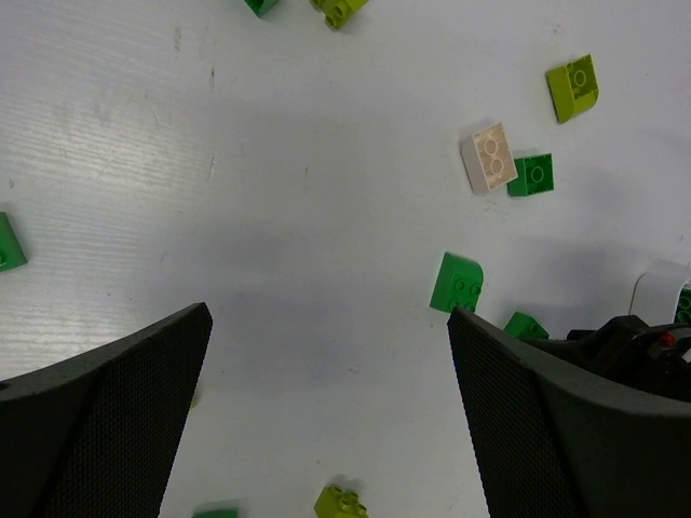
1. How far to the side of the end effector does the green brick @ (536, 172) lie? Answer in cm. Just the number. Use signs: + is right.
16.4
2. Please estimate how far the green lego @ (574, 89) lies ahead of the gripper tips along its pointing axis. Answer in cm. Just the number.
26.9
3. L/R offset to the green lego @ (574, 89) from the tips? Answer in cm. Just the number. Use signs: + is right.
20.3
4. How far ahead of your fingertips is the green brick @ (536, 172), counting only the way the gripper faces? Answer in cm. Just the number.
20.3
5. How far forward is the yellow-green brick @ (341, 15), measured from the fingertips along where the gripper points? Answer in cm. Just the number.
21.6
